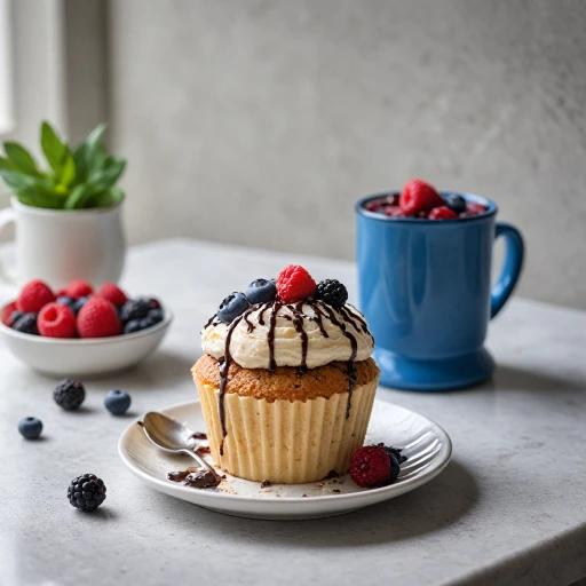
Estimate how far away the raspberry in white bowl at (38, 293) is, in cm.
98.2
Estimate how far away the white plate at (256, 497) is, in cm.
80.6
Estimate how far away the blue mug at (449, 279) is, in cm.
95.0
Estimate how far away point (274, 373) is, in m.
0.81
